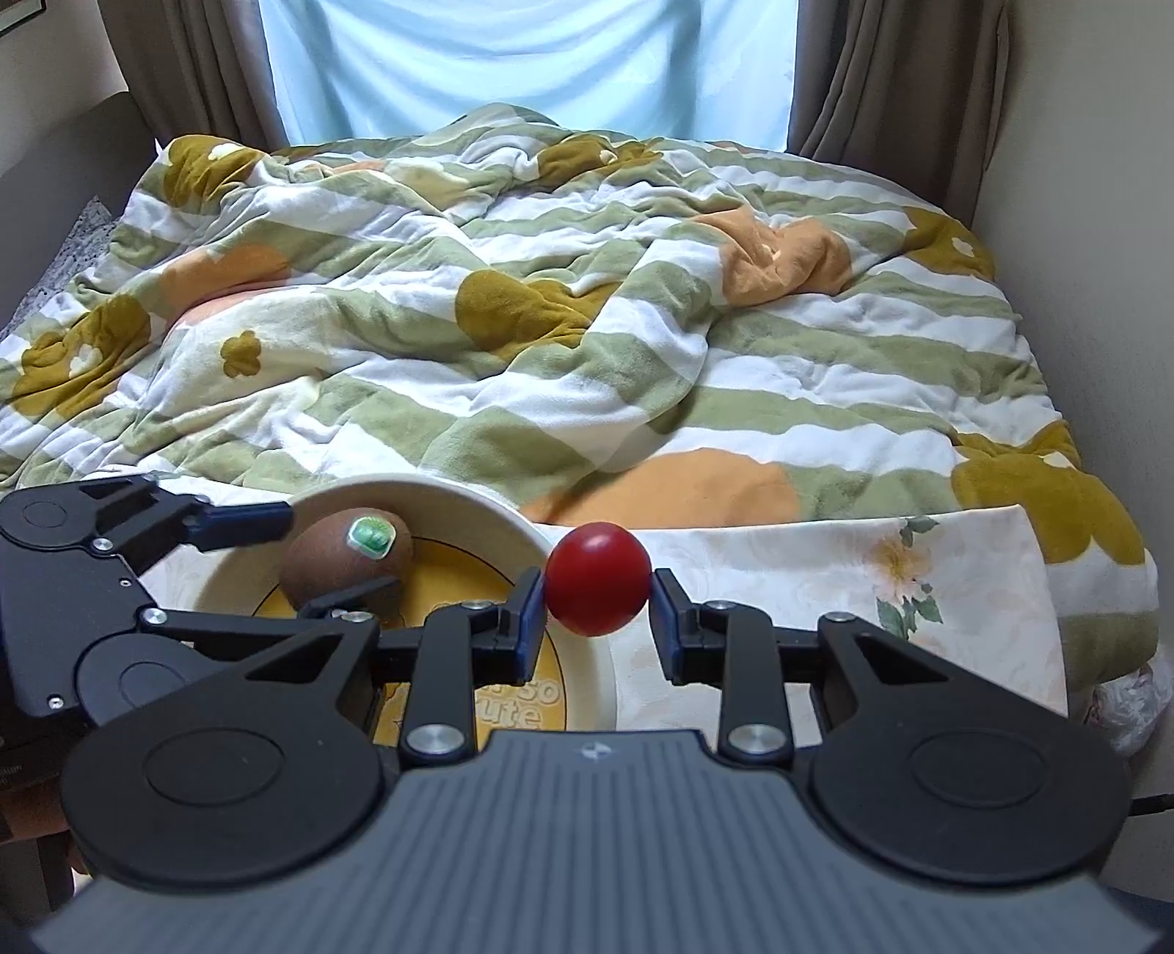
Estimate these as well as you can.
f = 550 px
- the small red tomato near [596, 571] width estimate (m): 0.025
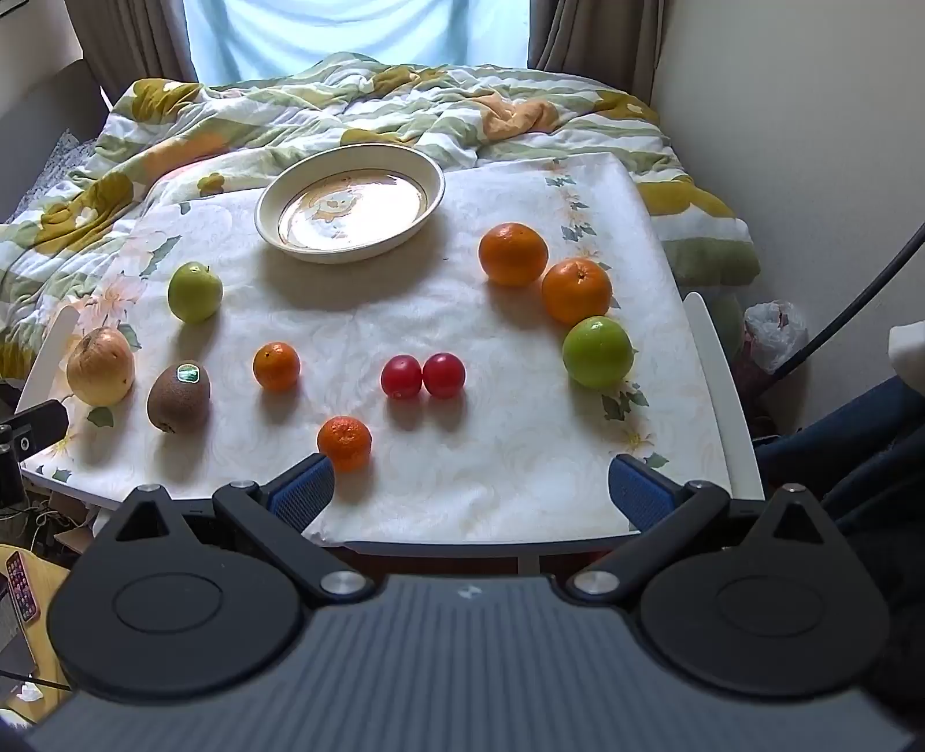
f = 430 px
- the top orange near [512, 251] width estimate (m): 0.057
